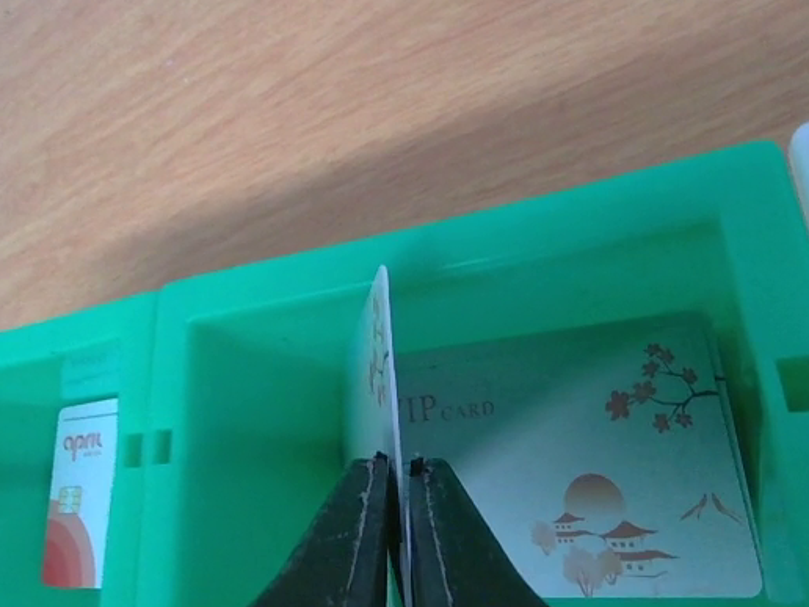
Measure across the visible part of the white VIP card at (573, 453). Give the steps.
Real size: about 5.6 cm
Endpoints: (556, 332), (593, 595)
Size in the image = sqrt((593 - 556)^2 + (595 - 332)^2) = 266 px
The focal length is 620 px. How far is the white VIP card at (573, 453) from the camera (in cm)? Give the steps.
Depth = focal length * real size / size in the image = 620 * 5.6 / 266 = 13.1 cm
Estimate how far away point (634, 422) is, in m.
0.133
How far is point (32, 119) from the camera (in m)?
0.338
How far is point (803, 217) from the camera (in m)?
0.082
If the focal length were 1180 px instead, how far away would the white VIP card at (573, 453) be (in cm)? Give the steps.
Depth = focal length * real size / size in the image = 1180 * 5.6 / 266 = 24.8 cm
